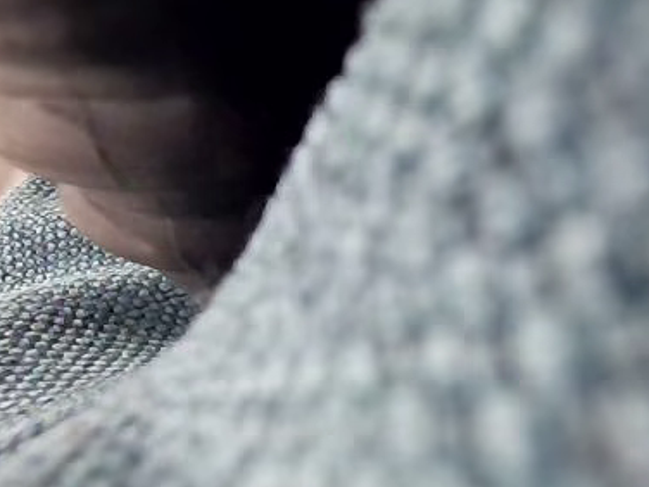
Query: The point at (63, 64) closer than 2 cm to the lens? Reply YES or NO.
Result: NO
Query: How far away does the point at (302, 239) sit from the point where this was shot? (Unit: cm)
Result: Approximately 4.4 cm.
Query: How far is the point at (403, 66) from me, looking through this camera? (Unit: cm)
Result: Close to 4.0 cm.
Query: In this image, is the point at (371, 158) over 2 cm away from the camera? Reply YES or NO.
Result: YES
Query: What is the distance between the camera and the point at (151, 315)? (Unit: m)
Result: The depth is 0.084 m.
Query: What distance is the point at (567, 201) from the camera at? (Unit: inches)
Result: Roughly 1.3 in from the viewpoint.
